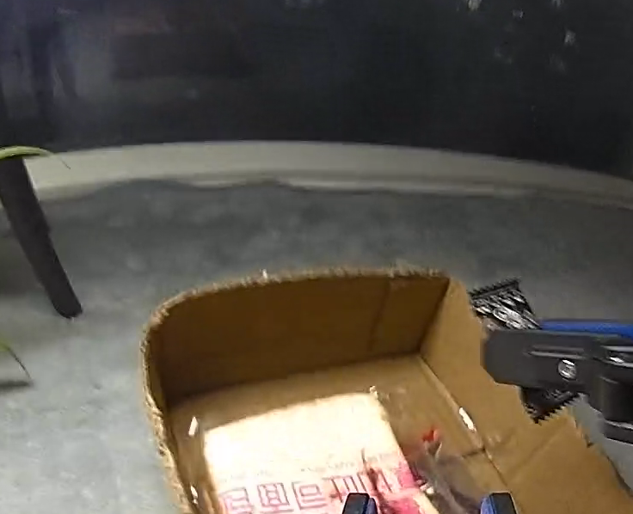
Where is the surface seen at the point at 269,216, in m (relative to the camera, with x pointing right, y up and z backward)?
(-0.037, 0.032, -0.415)

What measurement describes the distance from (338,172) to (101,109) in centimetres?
22.0

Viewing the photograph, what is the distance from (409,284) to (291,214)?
169 mm

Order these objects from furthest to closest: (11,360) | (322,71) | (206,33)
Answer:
(322,71) → (206,33) → (11,360)

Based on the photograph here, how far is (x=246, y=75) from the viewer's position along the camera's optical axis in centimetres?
43.0

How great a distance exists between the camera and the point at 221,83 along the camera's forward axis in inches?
16.79

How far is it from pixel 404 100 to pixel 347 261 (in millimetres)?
205

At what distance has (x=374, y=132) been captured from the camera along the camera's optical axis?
0.513 metres

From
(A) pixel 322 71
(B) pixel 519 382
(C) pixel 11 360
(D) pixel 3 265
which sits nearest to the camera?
(B) pixel 519 382

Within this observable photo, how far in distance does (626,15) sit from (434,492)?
1.930 feet

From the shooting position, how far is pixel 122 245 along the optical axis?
351 millimetres

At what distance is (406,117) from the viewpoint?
0.514 m

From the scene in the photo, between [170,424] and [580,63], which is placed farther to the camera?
[580,63]

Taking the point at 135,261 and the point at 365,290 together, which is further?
the point at 135,261

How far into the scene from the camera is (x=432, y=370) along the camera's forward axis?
11.77 inches

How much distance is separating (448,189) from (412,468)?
1.264ft

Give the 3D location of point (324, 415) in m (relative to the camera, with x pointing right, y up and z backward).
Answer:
(0.002, -0.063, -0.207)

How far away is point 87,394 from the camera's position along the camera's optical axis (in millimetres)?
249

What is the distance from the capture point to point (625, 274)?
19.04 inches

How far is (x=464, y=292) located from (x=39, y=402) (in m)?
0.232

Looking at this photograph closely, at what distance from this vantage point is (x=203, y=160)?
0.440 meters

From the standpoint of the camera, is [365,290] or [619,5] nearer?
[365,290]

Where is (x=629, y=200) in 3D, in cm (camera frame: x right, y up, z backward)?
(44.7, 10.2, -67.8)
